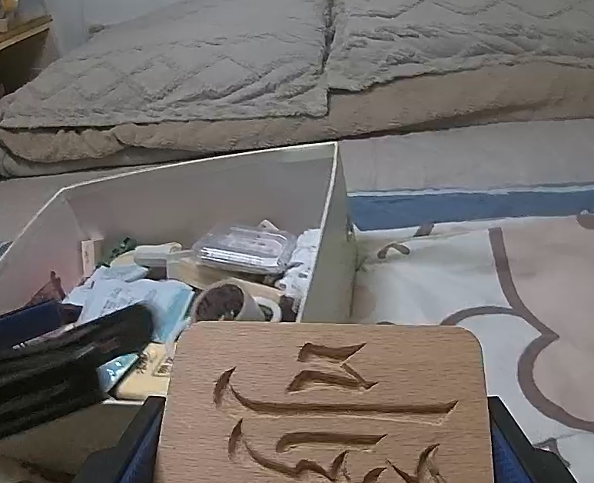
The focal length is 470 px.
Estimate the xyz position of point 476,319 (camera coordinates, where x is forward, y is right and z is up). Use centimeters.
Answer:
(34.4, 13.9, -5.9)

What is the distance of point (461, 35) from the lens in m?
0.688

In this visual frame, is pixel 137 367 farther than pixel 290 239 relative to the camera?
No

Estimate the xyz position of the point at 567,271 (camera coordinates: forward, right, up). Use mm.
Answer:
(355, 229, -22)

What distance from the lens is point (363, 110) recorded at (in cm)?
72.4

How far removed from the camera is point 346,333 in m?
0.107

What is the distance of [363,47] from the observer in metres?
0.726

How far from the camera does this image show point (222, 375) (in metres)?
0.104

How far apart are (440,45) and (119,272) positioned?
0.591 metres

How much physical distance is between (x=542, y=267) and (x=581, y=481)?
19.8 cm

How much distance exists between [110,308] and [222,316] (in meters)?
0.102

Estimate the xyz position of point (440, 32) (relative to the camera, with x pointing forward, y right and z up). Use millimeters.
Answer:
(693, 227, 343)

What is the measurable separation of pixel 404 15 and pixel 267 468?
2.536ft

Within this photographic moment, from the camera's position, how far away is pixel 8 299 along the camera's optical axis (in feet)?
1.244

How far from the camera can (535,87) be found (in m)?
0.663

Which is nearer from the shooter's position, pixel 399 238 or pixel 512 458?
pixel 512 458

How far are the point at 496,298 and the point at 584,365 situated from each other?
0.096 meters

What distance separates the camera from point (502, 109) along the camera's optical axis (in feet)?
2.243

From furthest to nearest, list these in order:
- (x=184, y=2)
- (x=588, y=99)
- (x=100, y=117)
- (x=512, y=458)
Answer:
(x=184, y=2), (x=100, y=117), (x=588, y=99), (x=512, y=458)

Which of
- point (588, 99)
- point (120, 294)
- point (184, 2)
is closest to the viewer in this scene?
point (120, 294)

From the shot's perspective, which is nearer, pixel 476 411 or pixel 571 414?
pixel 476 411

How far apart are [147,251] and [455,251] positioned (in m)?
0.277

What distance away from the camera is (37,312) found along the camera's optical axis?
0.795ft
